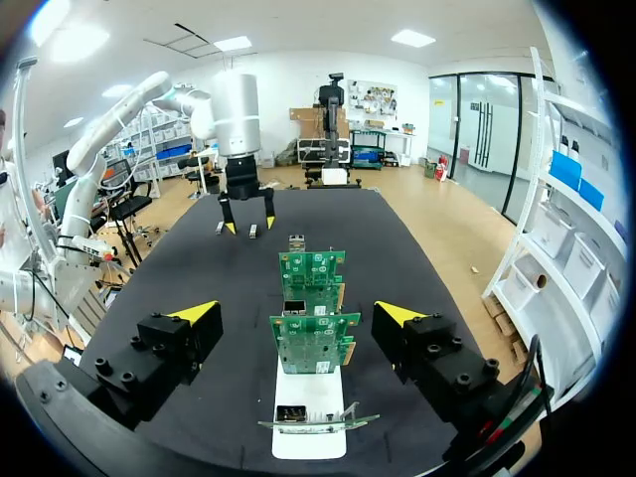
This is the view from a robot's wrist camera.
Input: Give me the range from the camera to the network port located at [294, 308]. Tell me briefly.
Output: It's about 0.5ft away.
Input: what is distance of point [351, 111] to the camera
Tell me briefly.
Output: Its depth is about 11.7ft.
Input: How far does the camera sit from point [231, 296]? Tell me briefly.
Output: 1.1ft from the camera.
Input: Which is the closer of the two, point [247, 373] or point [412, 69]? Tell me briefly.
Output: Closer: point [247, 373]
